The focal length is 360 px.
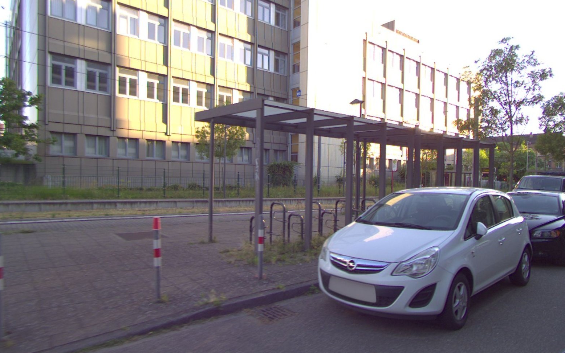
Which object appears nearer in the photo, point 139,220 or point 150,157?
point 139,220

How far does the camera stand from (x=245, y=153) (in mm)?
35536

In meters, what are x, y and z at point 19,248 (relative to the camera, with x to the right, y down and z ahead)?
(-4.41, 1.17, 5.92)

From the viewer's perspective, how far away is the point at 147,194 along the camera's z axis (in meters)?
21.2

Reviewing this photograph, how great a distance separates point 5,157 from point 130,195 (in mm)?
11214

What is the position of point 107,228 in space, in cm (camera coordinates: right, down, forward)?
(-403, 116, 815)

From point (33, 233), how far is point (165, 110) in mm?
23873

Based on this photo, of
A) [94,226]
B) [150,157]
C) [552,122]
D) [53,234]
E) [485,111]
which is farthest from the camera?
[150,157]

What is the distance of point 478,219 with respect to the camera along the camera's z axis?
4930 mm

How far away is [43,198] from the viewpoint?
16.8m

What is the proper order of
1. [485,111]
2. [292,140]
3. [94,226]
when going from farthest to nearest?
[292,140], [485,111], [94,226]

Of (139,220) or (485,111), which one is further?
(485,111)

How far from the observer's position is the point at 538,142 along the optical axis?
2438cm

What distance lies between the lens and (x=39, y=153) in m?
24.0

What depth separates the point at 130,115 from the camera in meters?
28.0

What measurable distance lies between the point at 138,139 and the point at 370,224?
89.1ft

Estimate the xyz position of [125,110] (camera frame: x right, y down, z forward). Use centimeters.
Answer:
(-1217, -493, 2775)

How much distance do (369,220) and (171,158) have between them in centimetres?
2745

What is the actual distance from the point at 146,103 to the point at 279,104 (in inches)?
981

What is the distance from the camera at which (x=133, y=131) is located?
28036 millimetres

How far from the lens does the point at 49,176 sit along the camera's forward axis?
22.1 m

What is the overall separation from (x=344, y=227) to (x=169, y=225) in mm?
5567

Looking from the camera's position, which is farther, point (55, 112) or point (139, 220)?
point (55, 112)
